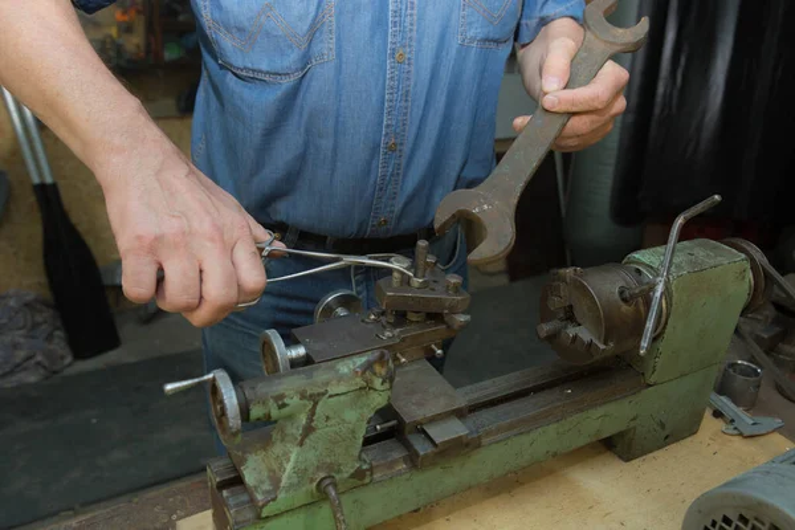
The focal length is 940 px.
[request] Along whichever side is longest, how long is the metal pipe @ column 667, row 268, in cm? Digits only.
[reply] 17
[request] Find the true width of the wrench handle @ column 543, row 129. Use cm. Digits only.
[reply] 3
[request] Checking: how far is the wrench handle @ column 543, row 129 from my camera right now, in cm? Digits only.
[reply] 91
